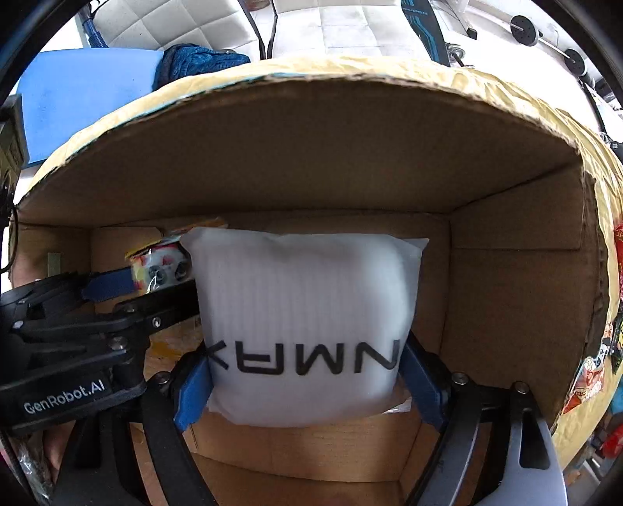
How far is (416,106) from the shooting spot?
1.54 inches

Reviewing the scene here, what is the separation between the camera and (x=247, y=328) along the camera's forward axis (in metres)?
0.077

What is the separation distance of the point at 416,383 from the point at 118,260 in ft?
0.704

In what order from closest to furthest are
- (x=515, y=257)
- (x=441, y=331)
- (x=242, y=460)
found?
(x=515, y=257), (x=441, y=331), (x=242, y=460)

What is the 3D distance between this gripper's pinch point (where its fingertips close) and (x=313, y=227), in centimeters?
5.8

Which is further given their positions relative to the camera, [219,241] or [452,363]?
[452,363]

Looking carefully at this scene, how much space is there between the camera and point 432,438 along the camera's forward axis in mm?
116

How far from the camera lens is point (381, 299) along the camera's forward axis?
7.7cm

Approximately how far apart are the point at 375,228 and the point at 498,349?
0.092 m

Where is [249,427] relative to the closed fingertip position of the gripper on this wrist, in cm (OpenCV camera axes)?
(-4.8, 8.9, 1.9)

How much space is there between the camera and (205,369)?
0.080 meters

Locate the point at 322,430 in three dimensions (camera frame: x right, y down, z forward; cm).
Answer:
(0.8, 11.7, 14.0)

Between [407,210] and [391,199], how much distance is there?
2.3 centimetres

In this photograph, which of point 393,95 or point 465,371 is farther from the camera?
point 465,371

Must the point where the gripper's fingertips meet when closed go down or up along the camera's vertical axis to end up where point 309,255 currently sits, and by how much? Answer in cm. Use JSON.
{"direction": "up", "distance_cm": 4.0}

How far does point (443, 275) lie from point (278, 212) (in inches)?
4.06

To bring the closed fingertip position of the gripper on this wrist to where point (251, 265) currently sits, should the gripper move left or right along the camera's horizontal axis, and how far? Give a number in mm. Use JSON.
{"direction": "left", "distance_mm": 21}

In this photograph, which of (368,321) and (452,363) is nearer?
(368,321)

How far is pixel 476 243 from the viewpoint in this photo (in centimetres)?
9.9

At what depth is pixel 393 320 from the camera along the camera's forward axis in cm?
7.8

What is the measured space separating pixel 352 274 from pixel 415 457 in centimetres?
16.9

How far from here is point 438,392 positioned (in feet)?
0.198

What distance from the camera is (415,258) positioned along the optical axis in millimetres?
83

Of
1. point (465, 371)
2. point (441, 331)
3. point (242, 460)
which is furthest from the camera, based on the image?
point (242, 460)

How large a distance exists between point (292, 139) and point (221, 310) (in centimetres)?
6.0

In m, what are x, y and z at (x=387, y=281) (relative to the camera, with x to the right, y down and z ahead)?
(0.026, 0.006, 0.078)

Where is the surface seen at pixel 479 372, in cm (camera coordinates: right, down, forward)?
(8.3, 5.3, 8.8)
